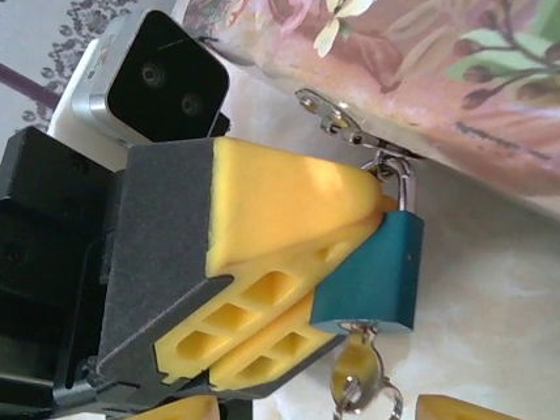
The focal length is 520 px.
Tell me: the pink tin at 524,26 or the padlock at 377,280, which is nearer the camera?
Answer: The pink tin.
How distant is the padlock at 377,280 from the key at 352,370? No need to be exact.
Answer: ~2 centimeters
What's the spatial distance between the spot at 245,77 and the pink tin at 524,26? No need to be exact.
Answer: 33 centimeters
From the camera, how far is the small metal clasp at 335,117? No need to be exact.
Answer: 10 centimeters or so.
